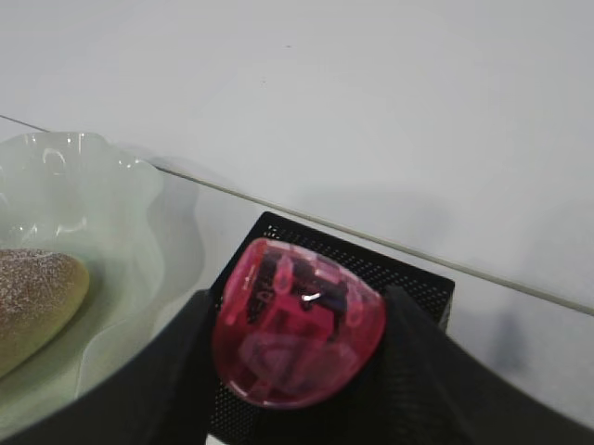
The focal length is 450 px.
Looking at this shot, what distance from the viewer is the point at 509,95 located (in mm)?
328

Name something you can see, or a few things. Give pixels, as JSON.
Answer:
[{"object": "red transparent pencil sharpener", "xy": [297, 324]}, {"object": "black mesh pen holder", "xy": [413, 271]}]

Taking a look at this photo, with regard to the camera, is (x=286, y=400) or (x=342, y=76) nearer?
(x=286, y=400)

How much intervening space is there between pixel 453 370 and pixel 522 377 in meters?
0.17

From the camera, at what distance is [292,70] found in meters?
0.39

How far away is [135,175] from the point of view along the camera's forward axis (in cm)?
28.9

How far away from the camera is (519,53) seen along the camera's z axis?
351mm

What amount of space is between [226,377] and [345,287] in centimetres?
3.7

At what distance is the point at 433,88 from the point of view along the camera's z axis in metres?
0.35

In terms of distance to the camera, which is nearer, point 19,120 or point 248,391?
point 248,391

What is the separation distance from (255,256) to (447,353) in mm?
45

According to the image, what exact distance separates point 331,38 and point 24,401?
1.151 feet

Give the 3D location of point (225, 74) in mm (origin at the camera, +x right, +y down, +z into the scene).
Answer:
(-65, -117, 409)

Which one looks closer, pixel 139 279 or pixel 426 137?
pixel 139 279

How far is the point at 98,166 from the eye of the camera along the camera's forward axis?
305 mm

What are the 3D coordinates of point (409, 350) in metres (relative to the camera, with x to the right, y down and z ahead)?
(0.021, 0.028, 0.086)

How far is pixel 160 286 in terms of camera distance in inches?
9.35

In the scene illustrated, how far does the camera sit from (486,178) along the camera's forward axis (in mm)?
288
